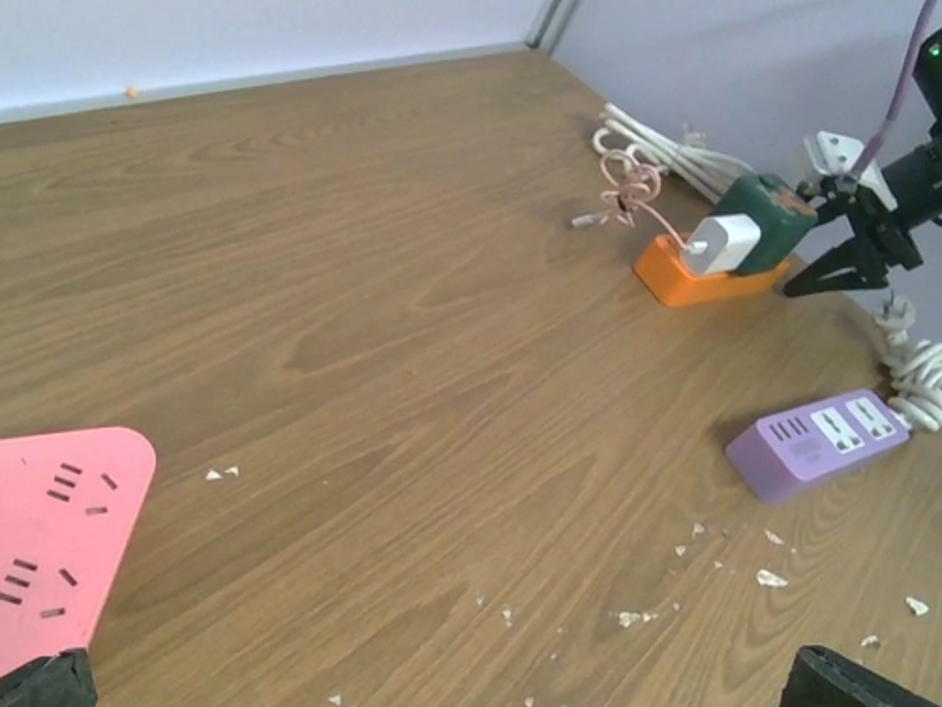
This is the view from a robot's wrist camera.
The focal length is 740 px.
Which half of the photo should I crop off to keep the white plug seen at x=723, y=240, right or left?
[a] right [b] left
b
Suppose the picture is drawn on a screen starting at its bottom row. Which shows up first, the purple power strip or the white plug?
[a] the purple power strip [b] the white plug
a
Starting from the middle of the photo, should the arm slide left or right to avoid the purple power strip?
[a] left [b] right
a
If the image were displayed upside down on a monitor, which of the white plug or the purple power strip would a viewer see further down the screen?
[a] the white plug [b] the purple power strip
a
